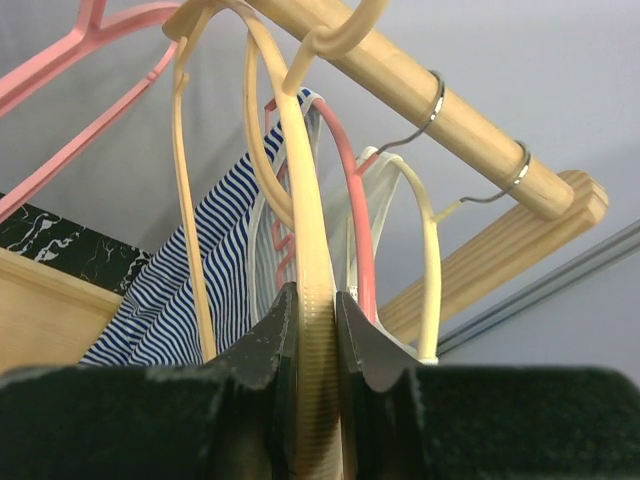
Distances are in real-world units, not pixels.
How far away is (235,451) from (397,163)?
35.4 centimetres

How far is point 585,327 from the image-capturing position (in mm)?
650

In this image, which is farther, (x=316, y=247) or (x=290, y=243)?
(x=290, y=243)

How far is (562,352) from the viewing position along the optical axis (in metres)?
0.664

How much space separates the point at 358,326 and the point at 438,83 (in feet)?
0.568

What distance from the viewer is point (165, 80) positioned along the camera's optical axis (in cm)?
48.4

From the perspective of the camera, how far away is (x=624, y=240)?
0.636m

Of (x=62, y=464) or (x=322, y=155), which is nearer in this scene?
(x=62, y=464)

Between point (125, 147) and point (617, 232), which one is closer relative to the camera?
point (125, 147)

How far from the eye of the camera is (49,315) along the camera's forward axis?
1.815 ft

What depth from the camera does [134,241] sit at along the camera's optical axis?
69.9cm

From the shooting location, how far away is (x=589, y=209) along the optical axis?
9.82 inches

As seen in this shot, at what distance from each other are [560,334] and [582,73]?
0.431 metres

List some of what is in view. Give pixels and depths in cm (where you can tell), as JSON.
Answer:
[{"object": "rail", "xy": [466, 132], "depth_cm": 22.9}, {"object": "cream hanger", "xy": [310, 230]}]

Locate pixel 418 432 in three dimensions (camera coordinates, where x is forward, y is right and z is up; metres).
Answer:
(0.032, 0.008, -0.016)

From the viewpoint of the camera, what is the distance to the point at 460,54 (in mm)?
467

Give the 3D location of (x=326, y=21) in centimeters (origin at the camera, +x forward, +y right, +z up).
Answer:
(19.7, 0.1, 11.3)

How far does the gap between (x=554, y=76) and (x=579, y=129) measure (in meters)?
0.093
